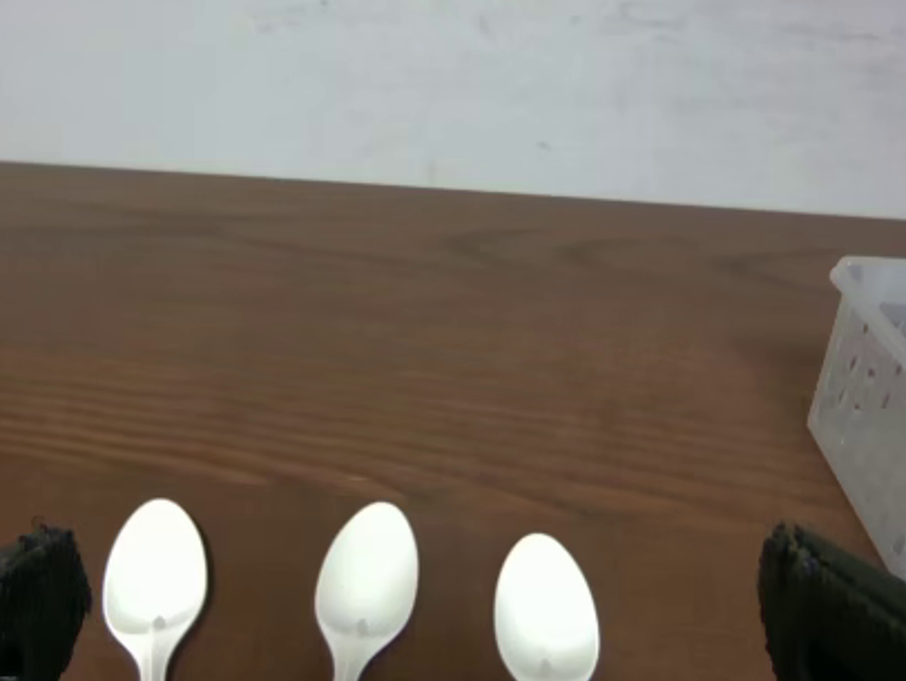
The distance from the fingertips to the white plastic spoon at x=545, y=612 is 192 mm.
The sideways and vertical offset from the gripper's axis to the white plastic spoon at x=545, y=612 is 49 mm right and 143 mm down.
